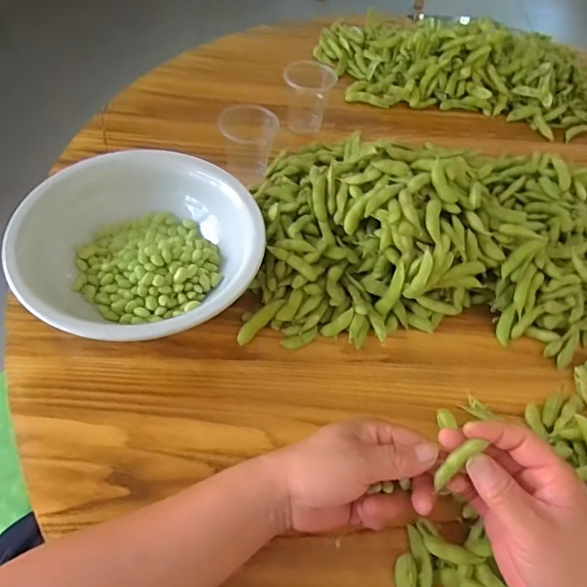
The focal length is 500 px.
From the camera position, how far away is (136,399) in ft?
1.414

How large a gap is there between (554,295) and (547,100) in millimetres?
391

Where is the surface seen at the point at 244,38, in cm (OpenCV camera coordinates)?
(-7.9, -40.6, 79.0)

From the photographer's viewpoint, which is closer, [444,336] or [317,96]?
[444,336]

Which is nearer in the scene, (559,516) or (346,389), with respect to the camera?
(559,516)

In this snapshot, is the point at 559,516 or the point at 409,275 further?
the point at 409,275

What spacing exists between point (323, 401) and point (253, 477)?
0.393ft

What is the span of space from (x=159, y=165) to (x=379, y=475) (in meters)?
0.375

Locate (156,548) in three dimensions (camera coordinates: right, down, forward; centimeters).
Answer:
(-8.5, 15.9, 31.3)

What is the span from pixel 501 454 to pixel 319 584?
16.0 cm

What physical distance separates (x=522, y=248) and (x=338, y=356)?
204 millimetres

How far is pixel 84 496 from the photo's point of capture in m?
0.383

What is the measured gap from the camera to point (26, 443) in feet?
1.317

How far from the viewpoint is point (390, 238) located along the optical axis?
47.3 centimetres

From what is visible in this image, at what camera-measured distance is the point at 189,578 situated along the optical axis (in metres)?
0.314

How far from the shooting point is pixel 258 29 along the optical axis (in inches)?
32.79

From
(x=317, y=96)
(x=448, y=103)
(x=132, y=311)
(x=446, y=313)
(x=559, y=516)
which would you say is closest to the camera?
(x=559, y=516)

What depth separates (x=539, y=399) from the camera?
1.495 ft

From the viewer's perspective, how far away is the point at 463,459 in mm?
329

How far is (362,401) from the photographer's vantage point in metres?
0.449

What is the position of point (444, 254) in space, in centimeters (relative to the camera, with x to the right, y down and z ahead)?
(13.6, -3.5, 45.0)

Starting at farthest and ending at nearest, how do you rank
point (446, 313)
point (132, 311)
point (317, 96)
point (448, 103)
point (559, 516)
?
point (448, 103) → point (317, 96) → point (446, 313) → point (132, 311) → point (559, 516)

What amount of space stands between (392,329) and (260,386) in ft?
0.466
